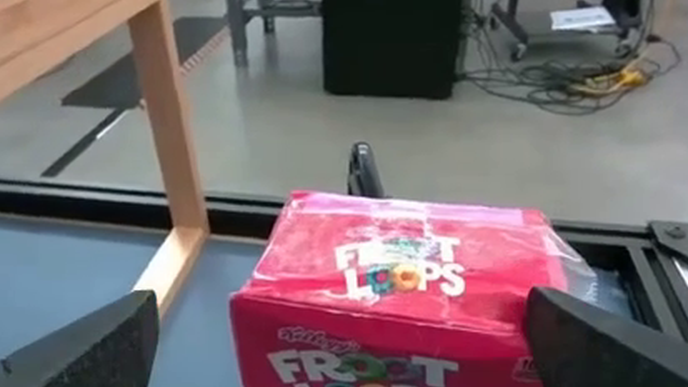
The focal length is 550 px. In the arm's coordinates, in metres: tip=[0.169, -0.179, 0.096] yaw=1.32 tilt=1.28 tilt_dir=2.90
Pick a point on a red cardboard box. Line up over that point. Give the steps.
Red cardboard box: pixel (398, 354)
Going straight down, the gripper lands at: (354, 337)
Error right in the image ~ 0.009 m
Error up in the image ~ -0.003 m
Image right, in the arm's axes = (cos(yaw), sin(yaw)) = (cos(1.32), sin(1.32)) = (0.248, 0.969)
Image up, in the arm's axes = (-sin(yaw), cos(yaw)) = (-0.969, 0.248)
Move = error right * image right + error up * image up = 0.009 * (0.248, 0.969) + (-0.003) * (-0.969, 0.248) = (0.005, 0.008) m
New position = tip + move = (0.169, -0.179) + (0.005, 0.008) = (0.174, -0.171) m
Length of the move = sqrt(0.005**2 + 0.008**2) = 0.009 m
Lined up already (within 0.02 m)? 0.009 < 0.02, so yes
